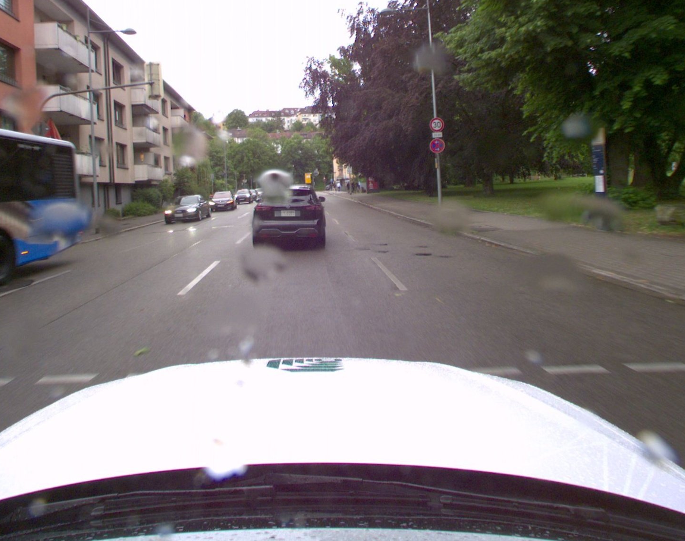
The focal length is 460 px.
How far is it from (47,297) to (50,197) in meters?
3.92

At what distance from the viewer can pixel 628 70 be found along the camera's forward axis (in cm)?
1399

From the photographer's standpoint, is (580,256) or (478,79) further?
(478,79)

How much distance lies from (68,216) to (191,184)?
3458 cm

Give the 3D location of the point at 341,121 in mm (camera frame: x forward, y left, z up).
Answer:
(43493, 275, 14333)

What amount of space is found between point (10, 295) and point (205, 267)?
321 cm

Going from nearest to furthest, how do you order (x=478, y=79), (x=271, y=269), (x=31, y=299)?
(x=31, y=299) < (x=271, y=269) < (x=478, y=79)

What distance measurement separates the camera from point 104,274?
343 inches

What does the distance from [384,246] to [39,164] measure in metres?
8.30

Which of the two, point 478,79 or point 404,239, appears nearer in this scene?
point 404,239

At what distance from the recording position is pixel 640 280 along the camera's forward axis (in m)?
7.21

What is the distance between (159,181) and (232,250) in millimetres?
29246

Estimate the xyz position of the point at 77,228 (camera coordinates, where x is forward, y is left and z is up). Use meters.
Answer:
(10.73, 6.56, 0.98)

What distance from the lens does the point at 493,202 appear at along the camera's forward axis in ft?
76.6

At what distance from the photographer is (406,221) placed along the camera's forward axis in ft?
62.8

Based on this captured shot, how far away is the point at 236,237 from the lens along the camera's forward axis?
14061 millimetres

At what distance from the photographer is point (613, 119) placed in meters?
15.7

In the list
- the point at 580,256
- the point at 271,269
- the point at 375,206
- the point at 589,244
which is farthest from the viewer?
the point at 375,206

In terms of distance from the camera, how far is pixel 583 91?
1549cm

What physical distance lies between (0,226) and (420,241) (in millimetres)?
9547

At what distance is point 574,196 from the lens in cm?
1638

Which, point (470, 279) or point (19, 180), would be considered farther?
point (19, 180)

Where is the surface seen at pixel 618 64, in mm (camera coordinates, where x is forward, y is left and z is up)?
(14565, -8679, 6466)
